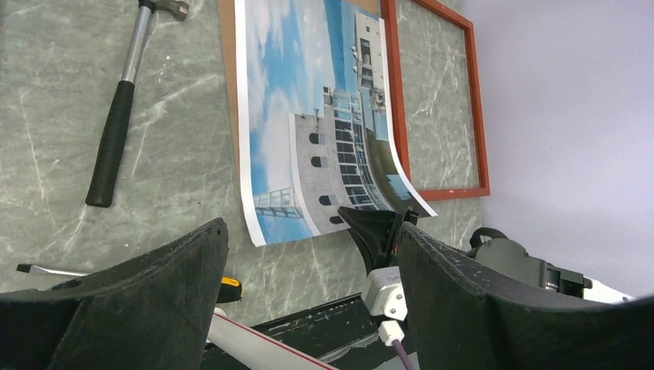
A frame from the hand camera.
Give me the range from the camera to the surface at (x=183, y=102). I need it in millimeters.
379

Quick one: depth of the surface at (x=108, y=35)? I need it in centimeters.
33.6

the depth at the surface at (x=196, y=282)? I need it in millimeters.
110

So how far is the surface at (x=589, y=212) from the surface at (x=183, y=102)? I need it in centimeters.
78.8

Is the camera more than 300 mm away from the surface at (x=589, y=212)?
yes

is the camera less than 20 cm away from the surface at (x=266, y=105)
no

